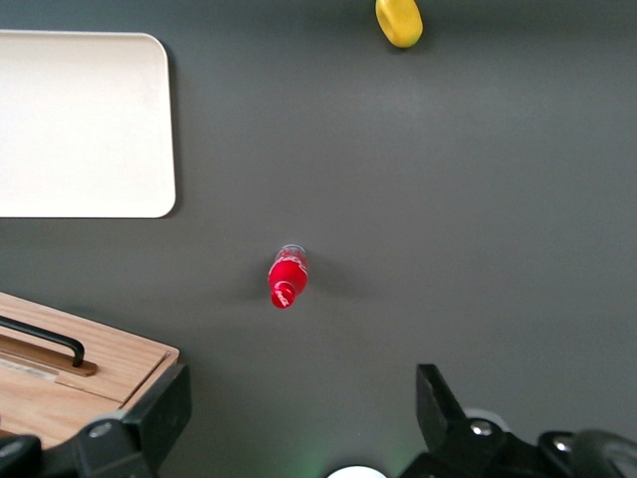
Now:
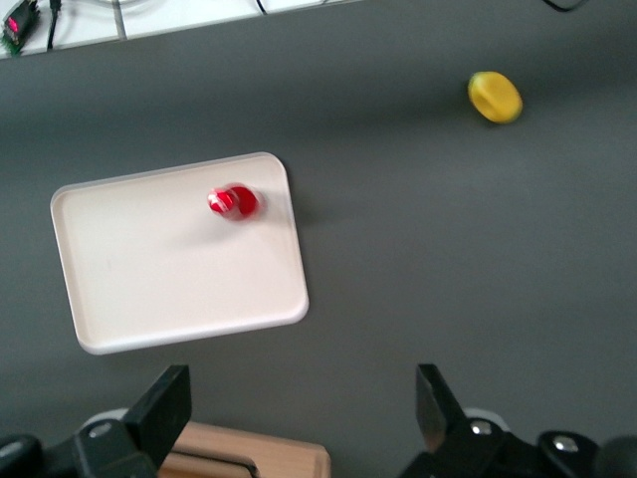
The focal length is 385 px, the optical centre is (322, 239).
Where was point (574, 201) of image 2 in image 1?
[463, 146]
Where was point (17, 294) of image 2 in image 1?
out of view
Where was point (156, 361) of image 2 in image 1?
[11, 238]
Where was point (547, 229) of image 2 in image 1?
[431, 170]
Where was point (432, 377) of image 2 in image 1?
on the gripper
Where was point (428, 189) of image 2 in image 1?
[317, 106]
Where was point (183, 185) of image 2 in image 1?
[53, 52]
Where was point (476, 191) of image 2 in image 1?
[366, 117]
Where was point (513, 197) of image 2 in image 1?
[402, 130]
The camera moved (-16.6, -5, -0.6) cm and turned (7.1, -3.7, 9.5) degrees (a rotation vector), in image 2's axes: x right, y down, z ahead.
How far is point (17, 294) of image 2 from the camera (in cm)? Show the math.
Match in image 1: out of view, so can't triangulate
Estimated depth ≈ 61.4 cm
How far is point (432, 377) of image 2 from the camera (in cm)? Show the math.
Match in image 1: it moves with the camera, so can't triangulate
Estimated depth ≈ 12.2 cm
